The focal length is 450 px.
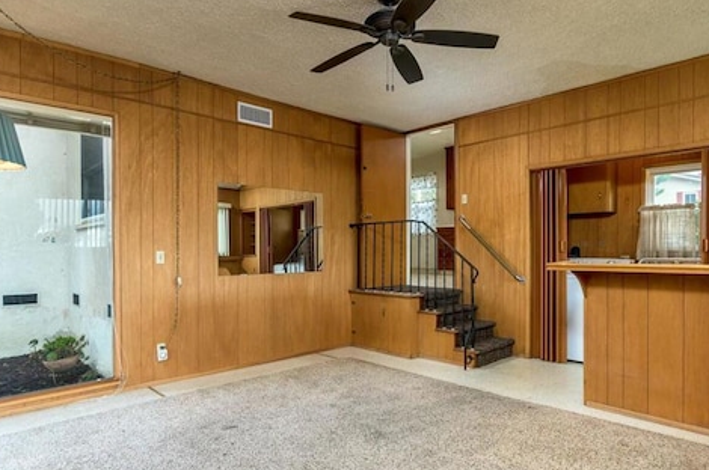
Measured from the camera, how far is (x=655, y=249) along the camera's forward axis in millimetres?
4935

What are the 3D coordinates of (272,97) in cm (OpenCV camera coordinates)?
(-94, -159, 521)

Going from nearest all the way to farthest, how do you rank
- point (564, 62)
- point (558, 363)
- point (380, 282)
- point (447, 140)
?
1. point (564, 62)
2. point (558, 363)
3. point (380, 282)
4. point (447, 140)

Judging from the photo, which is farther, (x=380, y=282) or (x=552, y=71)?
(x=380, y=282)

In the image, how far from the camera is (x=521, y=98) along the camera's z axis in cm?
519

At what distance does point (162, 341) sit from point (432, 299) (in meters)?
3.12

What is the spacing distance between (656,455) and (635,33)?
3.14m

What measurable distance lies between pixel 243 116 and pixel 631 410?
4.64 metres

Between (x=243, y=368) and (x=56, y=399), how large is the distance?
1.72 meters

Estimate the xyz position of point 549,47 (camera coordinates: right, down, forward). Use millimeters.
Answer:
(1690, -1619, 3858)

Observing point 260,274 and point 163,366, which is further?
point 260,274

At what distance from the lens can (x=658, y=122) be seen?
4.32 metres

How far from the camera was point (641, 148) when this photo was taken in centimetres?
443

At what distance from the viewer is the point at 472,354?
15.6 feet

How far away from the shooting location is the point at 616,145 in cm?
460

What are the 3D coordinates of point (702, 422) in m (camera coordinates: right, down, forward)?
(2.41, 1.30, 3.01)

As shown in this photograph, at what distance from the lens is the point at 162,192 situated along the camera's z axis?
174 inches

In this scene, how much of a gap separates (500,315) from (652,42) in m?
3.26

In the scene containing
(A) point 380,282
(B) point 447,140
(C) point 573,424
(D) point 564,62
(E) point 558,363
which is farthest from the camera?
(B) point 447,140

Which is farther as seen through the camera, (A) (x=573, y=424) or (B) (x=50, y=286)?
(B) (x=50, y=286)

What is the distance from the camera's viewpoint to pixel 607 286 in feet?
11.5

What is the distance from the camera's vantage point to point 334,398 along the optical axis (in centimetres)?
383

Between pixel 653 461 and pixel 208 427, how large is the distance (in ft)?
9.57
